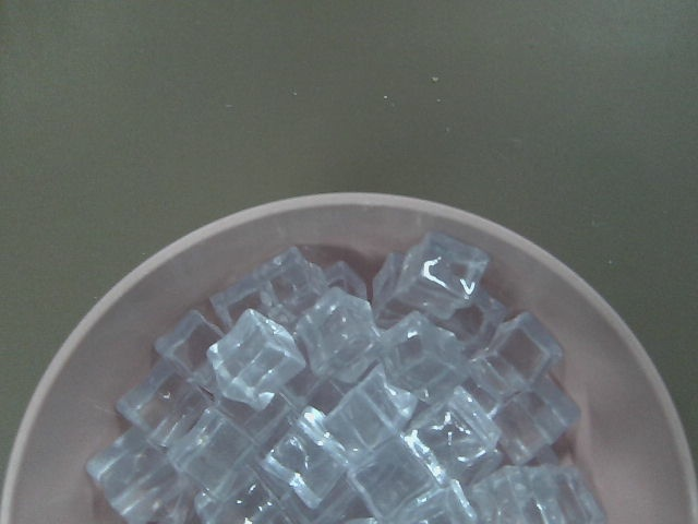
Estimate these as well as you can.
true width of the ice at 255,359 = 3.3 cm
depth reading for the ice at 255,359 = 17.7 cm
